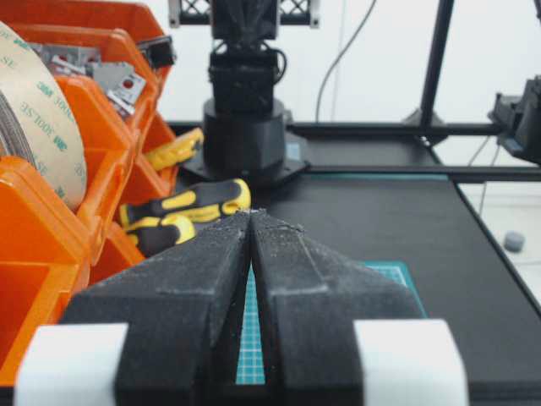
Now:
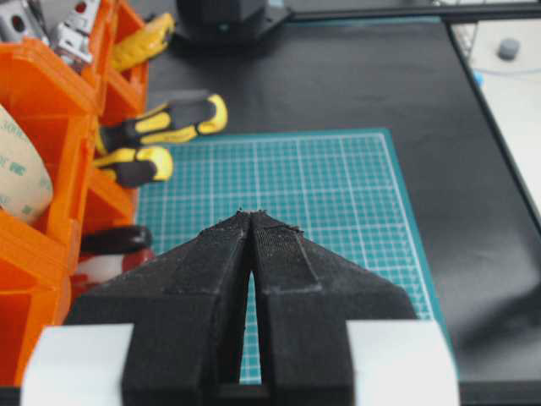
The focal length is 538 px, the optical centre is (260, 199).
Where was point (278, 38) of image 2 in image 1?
[295, 185]
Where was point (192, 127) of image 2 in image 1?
[216, 206]
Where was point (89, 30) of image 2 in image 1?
[133, 102]
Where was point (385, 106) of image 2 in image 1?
[400, 245]
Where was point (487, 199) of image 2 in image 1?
[512, 330]
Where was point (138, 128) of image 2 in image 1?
[164, 204]
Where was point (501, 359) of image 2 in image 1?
out of view
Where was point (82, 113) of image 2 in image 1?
[119, 148]
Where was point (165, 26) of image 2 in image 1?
[195, 138]
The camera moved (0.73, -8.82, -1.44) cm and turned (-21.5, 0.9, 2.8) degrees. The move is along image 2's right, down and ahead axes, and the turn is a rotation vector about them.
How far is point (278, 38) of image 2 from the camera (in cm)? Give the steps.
Same point in image 1: (295, 185)
Lens distortion: small
Without the rotation = (295, 185) rotated by (21.5, -0.9, -2.8) degrees = (283, -31)
Disparity in y = -31 - 38 = -69 px
Pixels from centre = -31 - 199 = -230 px
Depth = (focal length * move down - pixels from centre * move ahead) / disparity = (538 * (-8.82) - (-230) * (-1.44)) / (-69) = (-4745.16 - 331.2) / (-69) = -5076.36 / (-69) = 73.6 cm
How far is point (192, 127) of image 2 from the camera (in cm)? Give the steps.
Same point in image 1: (216, 206)
Lens distortion: small
Without the rotation = (216, 206) rotated by (21.5, -0.9, -2.8) degrees = (199, -2)
Disparity in y = -2 - 127 = -129 px
Pixels from centre = -2 - 199 = -201 px
Depth = (focal length * move down - pixels from centre * move ahead) / disparity = (538 * (-8.82) - (-201) * (-1.44)) / (-129) = (-4745.16 - 289.44) / (-129) = -5034.6 / (-129) = 39.0 cm
